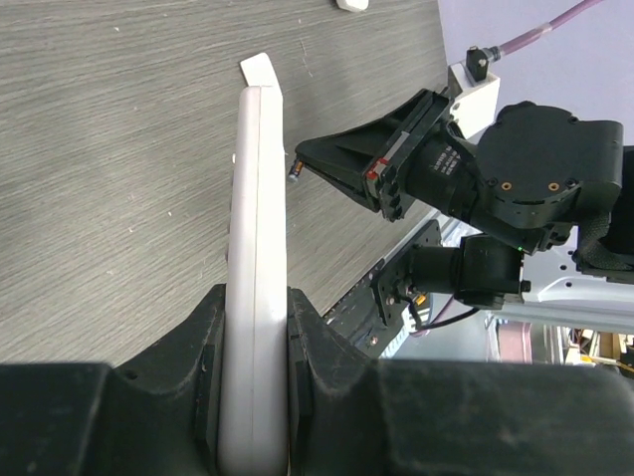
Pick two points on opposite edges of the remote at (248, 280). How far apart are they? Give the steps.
True size: about 1.6 cm
Endpoints: (227, 280), (286, 280)
Size in pixels = 286 - 227 = 59 px
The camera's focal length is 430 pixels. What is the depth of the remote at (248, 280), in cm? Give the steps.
Distance = focal length * true size / size in pixels = 430 * 1.6 / 59 = 11.7 cm
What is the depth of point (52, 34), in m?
0.26
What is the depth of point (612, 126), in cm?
22.6
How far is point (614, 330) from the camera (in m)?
0.63
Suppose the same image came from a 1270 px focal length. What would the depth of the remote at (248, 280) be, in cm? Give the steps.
Distance = focal length * true size / size in pixels = 1270 * 1.6 / 59 = 34.4 cm
